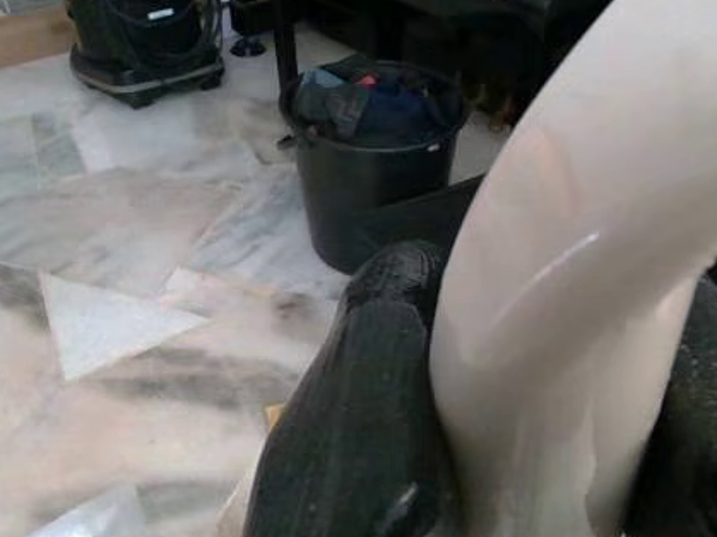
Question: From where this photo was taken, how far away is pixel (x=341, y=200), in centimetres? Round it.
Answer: 106

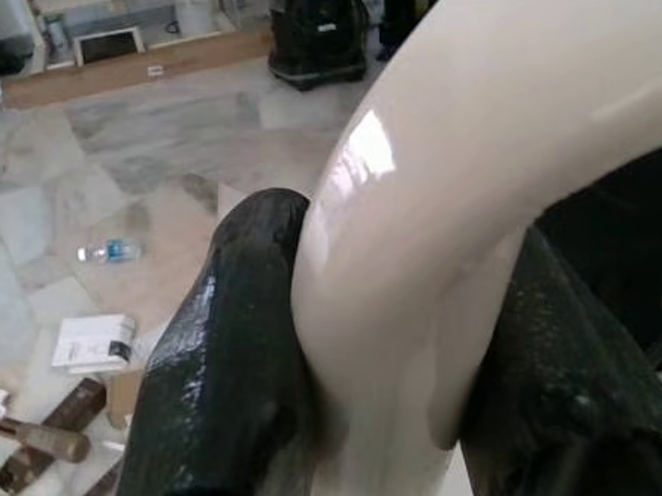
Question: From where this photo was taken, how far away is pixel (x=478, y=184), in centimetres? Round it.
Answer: 8

